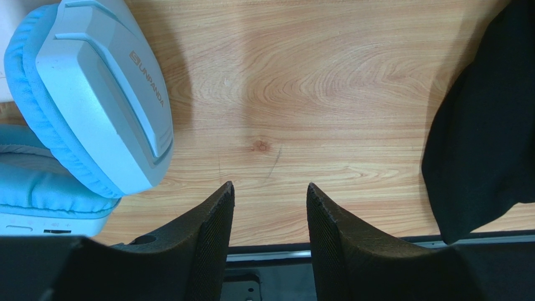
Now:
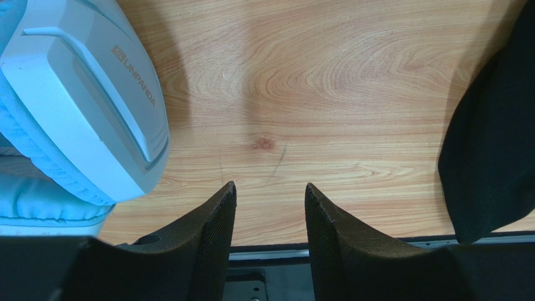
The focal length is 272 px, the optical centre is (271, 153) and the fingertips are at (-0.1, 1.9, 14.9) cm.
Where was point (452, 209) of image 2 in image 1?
[436, 209]
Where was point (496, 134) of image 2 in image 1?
[471, 139]
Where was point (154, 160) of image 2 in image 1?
[161, 156]
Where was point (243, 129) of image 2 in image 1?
[242, 132]
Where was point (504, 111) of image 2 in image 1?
[477, 118]
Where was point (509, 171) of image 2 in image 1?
[484, 172]
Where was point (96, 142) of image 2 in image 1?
[113, 135]
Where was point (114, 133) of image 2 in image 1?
[129, 128]
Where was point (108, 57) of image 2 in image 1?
[126, 61]
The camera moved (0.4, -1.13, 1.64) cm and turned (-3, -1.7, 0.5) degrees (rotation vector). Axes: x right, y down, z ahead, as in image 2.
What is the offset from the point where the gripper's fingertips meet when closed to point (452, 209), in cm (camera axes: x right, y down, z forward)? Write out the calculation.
In image 1: (436, 209)
Lens distortion: small
With the camera's turn undone = (436, 209) rotated by (3, 1.7, -0.5) degrees = (446, 194)
Shift in y = 194 − 209 = -15 px
Pixels from centre = 194 − 153 = 41 px
Depth = (focal length × move down − pixels from centre × move ahead) / shift = (272 × (-1.13) − 41 × 1.64) / (-15) = (-307.36 − 67.24) / (-15) = -374.6 / (-15) = 25.0 cm
Right of the camera ≈ 16.9 cm
Down from the camera ≈ 5.2 cm
From the fingertips = (right, down, depth) − fingertips = (16.9, 5.2, 25.0) − (-0.1, 1.9, 14.9) = (17.0, 3.3, 10.1) cm
Is that point where the fingertips would close? no
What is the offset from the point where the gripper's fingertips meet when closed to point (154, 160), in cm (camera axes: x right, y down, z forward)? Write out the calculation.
In image 1: (161, 156)
Lens distortion: small
With the camera's turn undone = (161, 156) rotated by (3, 1.7, -0.5) degrees = (170, 143)
Shift in y = 143 − 160 = -17 px
Pixels from centre = 143 − 153 = -10 px
Depth = (focal length × move down − pixels from centre × move ahead) / shift = (272 × (-1.13) − (-10) × 1.64) / (-17) = (-307.36 − (-16.4)) / (-17) = -290.96 / (-17) = 17.1 cm
Right of the camera = (x − centre x) × depth / focal length = (154 − 271) × 17.1 / 272 = -7.4 cm
Down from the camera = (y − centre y) × depth / focal length = (160 − 153) × 17.1 / 272 = 0.4 cm
From the fingertips = (right, down, depth) − fingertips = (-7.4, 0.4, 17.1) − (-0.1, 1.9, 14.9) = (-7.3, -1.5, 2.2) cm
Is that point where the fingertips would close? no
